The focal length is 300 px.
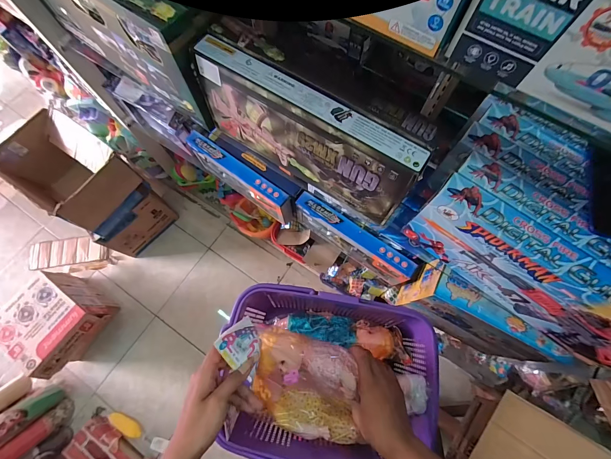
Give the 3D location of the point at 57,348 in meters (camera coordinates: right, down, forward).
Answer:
(-0.901, 0.430, 1.072)

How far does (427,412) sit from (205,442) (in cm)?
38.0

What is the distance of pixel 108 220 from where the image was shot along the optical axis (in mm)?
1135

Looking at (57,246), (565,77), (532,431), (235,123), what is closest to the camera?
(565,77)

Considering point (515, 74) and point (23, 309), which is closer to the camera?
point (515, 74)

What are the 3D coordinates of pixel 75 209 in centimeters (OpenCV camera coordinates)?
(-77.3, -6.8, 99.6)

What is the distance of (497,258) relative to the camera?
1.542ft

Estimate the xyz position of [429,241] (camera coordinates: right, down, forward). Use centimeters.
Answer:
(24.0, 2.3, 56.9)

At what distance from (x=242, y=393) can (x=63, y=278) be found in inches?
45.44

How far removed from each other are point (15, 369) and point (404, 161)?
1881 mm

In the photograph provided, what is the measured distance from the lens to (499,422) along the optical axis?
0.448 meters

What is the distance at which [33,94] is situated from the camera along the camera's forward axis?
159.0cm

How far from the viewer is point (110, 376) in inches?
50.89

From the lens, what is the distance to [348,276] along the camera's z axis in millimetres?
1246

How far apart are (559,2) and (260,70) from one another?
40.2 cm

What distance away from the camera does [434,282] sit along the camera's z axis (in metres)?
0.629

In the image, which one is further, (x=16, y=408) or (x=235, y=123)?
(x=16, y=408)

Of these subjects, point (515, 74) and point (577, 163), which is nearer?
point (515, 74)

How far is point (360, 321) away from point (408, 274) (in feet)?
0.569

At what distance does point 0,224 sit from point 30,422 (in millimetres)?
984

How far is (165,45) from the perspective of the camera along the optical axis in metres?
0.481

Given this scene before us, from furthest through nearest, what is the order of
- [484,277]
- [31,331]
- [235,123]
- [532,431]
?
[31,331]
[235,123]
[484,277]
[532,431]

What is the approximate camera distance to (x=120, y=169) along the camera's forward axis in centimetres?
106.0
